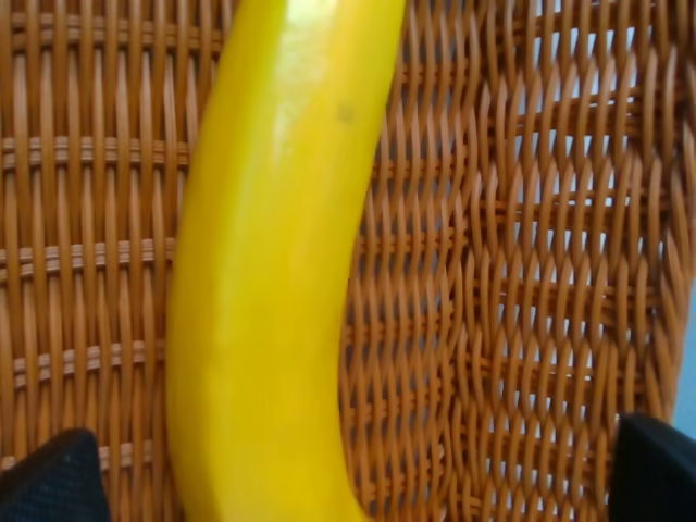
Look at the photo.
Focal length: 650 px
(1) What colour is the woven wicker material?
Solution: The woven wicker material is brown.
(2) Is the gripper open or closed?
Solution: The gripper is open.
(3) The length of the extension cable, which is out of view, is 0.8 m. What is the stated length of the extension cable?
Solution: 0.8 m
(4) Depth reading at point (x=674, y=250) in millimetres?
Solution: 172 mm
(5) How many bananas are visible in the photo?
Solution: There is one banana visible.
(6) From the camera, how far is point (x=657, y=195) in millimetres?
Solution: 172 mm
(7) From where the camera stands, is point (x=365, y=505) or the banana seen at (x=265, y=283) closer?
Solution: the banana seen at (x=265, y=283)
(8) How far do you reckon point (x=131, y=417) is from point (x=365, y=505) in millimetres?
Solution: 81 mm
